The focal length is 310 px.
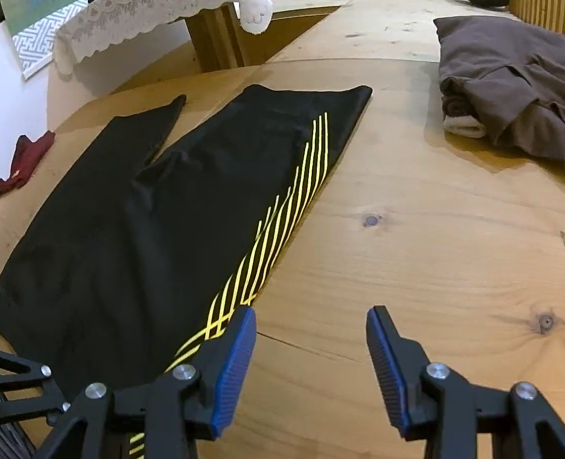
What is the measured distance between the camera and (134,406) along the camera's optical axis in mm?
70

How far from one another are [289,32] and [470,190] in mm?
1178

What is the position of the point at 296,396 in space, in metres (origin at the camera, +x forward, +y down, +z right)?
(0.189, 0.112, 0.008)

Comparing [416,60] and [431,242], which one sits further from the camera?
[416,60]

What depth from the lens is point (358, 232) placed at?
0.850 ft

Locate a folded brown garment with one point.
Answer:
[526,98]

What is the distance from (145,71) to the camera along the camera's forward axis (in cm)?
104.9

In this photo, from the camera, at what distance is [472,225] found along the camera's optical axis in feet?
0.764

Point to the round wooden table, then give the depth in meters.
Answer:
[460, 259], 0.218 meters

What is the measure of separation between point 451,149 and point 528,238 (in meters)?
0.133

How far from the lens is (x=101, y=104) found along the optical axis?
0.763m

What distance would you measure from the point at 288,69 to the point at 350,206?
0.371 m

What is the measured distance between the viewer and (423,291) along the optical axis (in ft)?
0.693

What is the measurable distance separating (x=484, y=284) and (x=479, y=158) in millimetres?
155

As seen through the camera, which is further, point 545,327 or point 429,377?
point 545,327

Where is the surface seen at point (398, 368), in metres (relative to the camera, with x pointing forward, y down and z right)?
(0.079, 0.040, 0.033)

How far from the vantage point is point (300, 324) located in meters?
0.220

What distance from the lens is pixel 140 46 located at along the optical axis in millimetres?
985
